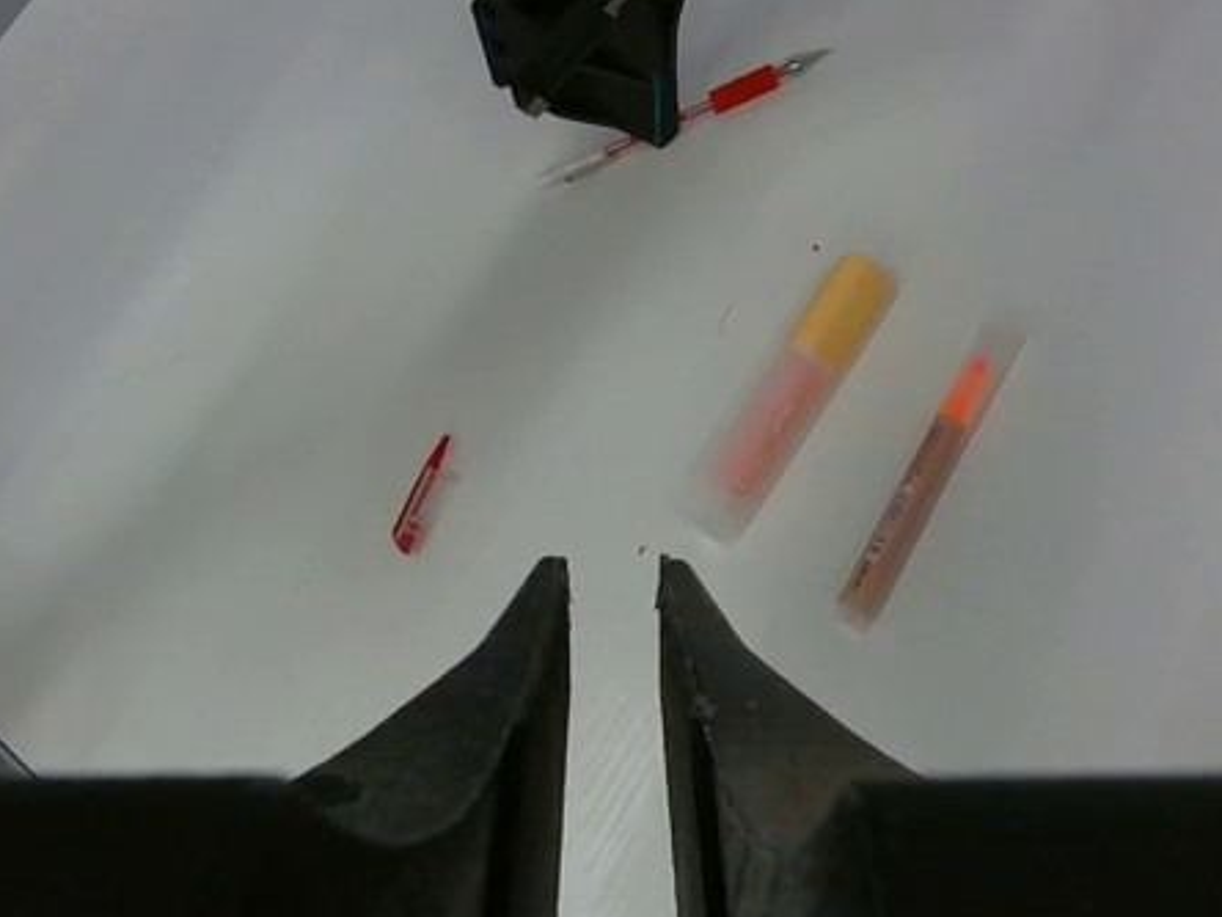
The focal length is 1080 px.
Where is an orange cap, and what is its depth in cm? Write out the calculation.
Position in the image: (854, 296)
Opposite edges: (817, 354), (875, 263)
Span in the image = sqrt((875 - 817)^2 + (354 - 263)^2) = 108 px
True span ≈ 4.1 cm
Depth = focal length * true span / span in the image = 1080 * 4.1 / 108 = 41.0 cm
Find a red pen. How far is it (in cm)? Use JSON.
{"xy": [760, 81], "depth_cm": 45.5}
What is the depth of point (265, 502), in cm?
46.2
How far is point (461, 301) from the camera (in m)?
0.47
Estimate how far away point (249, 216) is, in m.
0.53
